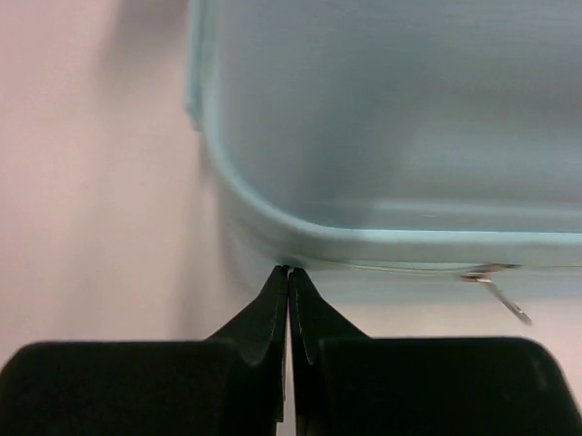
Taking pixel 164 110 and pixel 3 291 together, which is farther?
pixel 164 110

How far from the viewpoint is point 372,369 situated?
0.108 ft

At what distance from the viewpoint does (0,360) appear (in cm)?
21.1

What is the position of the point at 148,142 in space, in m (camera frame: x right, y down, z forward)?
(-0.106, -0.056, 0.284)

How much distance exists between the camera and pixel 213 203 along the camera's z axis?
0.27 meters

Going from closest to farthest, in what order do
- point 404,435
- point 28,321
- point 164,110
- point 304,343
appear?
1. point 404,435
2. point 304,343
3. point 28,321
4. point 164,110

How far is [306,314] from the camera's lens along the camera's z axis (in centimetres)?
9.8

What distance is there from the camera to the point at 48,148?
27.3 cm

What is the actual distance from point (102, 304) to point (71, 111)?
0.501 feet

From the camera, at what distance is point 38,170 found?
26.4cm

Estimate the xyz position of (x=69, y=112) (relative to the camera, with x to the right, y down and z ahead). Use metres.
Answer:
(-0.166, -0.079, 0.288)

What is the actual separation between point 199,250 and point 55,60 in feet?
0.67

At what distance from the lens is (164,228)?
256 mm

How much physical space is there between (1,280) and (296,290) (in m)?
0.21

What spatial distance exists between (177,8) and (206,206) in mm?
206

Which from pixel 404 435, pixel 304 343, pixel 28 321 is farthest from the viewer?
pixel 28 321

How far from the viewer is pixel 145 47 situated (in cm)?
32.5

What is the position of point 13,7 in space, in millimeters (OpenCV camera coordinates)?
(-238, -180, 330)

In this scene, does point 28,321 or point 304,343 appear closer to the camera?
point 304,343

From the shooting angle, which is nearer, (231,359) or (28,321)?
(231,359)

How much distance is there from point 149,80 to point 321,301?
270 mm

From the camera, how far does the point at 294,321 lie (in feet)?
0.32
